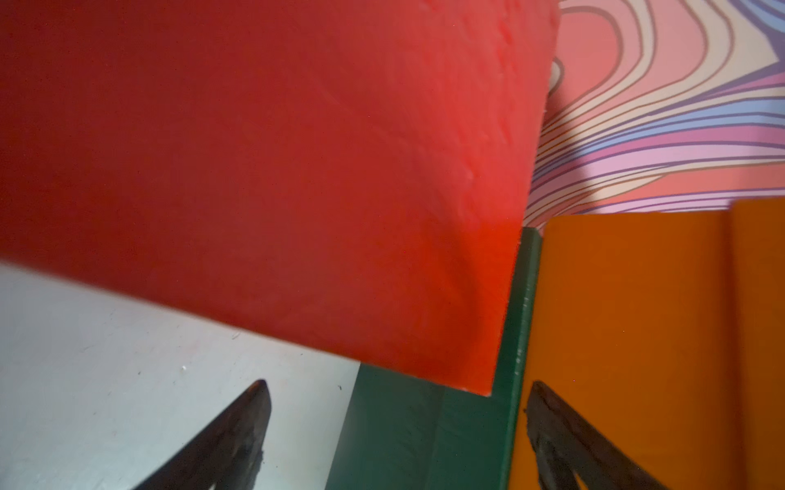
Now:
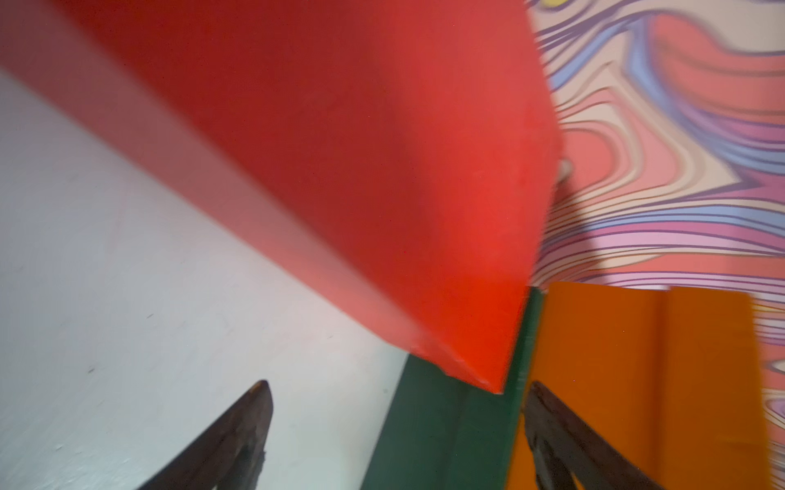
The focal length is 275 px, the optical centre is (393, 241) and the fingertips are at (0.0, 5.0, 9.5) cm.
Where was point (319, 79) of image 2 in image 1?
out of view
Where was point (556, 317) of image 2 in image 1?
[559, 264]
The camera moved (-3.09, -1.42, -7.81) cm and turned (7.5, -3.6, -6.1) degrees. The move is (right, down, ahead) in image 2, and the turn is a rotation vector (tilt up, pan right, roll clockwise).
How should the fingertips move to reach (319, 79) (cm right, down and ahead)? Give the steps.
In image 1: out of view, so can't triangulate
Depth by eye ≈ 9.2 cm
Right of the camera ≈ -2.5 cm
Down from the camera ≈ -5.1 cm
Offset = (right, down, depth) - fingertips = (-2.5, -5.1, 9.2) - (0.0, 5.0, 9.5) = (-2.5, -10.1, -0.3) cm
Would the fingertips close on that exact spot? no
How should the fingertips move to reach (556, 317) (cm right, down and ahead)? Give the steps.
In image 1: (559, 264)
Lens distortion: small
With the camera's turn undone = (559, 264) rotated by (-7.5, 3.6, 6.1) degrees = (582, 322)
Disparity in x = 582 - 556 = 26 px
Pixels from centre = 582 - 393 = 189 px
Depth = (focal length * move right - pixels from centre * move ahead) / disparity = (275 * (-3.09) - 189 * (-7.81)) / 26 = (-849.75 - (-1476.09)) / 26 = 626.34 / 26 = 24.1 cm
Right of the camera ≈ 14.2 cm
Down from the camera ≈ 6.3 cm
Offset = (right, down, depth) - fingertips = (14.2, 6.3, 24.1) - (0.0, 5.0, 9.5) = (14.2, 1.3, 14.6) cm
Would the fingertips close on that exact spot? no
